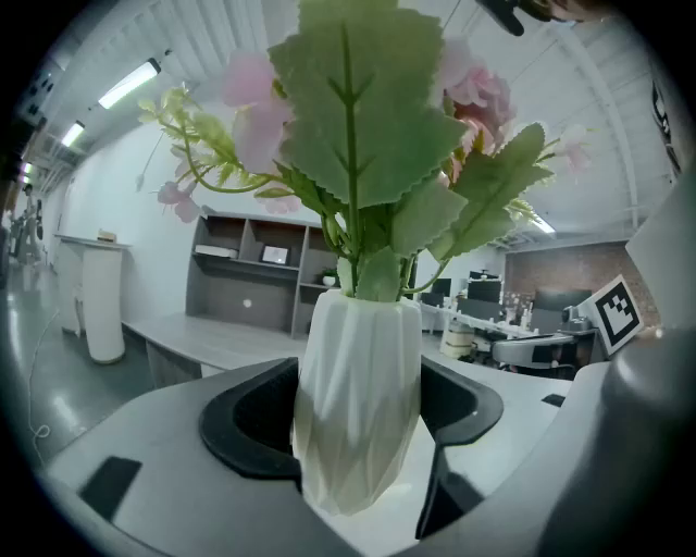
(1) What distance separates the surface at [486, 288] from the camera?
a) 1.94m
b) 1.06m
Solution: a
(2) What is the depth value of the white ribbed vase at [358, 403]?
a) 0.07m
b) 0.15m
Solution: a
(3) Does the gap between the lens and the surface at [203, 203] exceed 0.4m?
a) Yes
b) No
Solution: a
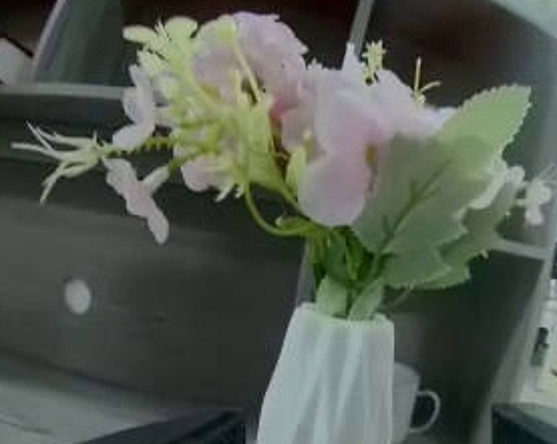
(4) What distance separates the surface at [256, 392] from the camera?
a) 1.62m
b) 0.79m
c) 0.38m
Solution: c
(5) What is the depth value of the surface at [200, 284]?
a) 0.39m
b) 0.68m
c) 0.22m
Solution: a
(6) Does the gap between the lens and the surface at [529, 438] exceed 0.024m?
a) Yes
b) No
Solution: a
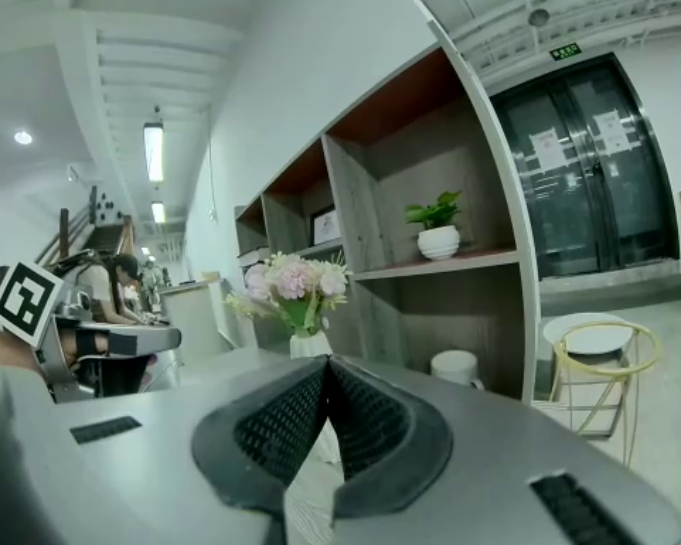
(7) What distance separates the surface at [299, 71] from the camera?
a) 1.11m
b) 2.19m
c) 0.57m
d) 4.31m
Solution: c
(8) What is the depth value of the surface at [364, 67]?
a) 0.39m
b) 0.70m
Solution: a
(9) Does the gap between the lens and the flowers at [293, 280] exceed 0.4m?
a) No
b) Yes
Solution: a
